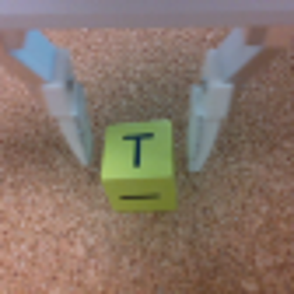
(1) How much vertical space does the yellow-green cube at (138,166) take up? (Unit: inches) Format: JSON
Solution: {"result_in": 1.4}
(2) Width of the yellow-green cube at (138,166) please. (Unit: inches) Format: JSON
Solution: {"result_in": 1.3}
